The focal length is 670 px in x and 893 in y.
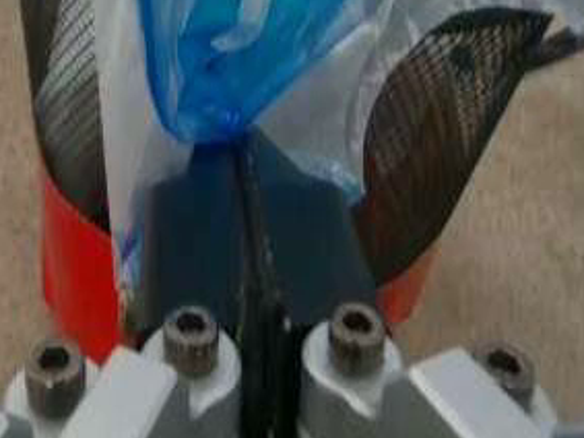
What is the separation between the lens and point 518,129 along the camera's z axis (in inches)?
23.70

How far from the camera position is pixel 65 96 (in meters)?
0.210

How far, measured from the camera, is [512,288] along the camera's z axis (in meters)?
0.501

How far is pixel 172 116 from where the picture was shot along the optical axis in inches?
4.49

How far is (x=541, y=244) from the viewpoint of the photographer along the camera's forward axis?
0.532 meters

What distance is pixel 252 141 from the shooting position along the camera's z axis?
0.118 meters

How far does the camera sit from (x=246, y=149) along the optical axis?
11.6cm
